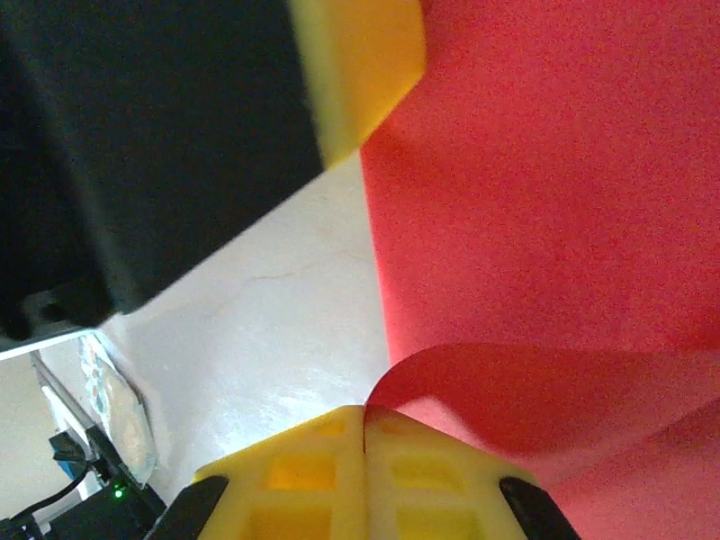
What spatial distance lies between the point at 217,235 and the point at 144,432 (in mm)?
309

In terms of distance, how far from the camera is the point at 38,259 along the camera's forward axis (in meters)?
0.066

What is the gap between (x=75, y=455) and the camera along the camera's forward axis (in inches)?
19.32

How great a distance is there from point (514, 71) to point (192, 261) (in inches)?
2.59

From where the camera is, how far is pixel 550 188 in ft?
0.275

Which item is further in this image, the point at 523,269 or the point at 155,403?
the point at 155,403

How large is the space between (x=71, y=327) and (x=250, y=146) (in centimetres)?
3.9

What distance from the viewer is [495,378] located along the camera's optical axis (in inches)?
3.98

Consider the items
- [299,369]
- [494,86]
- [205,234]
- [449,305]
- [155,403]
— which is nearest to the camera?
[205,234]

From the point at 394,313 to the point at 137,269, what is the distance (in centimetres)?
7.3

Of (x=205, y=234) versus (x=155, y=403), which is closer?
(x=205, y=234)

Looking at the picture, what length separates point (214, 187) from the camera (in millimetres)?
60

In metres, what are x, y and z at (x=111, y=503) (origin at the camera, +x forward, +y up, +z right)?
(0.378, -0.202, -0.212)

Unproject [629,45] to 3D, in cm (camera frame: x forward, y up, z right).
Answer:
(6.9, 3.5, 4.3)

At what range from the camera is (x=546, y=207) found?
0.281 feet

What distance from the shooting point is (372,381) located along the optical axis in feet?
0.447

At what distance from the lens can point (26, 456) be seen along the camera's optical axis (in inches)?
24.23

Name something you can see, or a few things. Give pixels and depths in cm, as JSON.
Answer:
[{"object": "sheet", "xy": [563, 169], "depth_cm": 8.1}]
